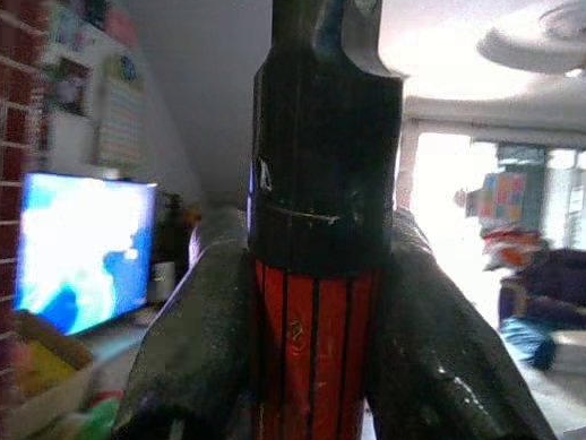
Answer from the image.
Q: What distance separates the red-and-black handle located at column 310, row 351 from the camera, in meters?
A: 0.07 m
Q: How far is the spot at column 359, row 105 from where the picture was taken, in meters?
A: 0.07 m
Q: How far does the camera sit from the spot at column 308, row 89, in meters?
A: 0.07 m
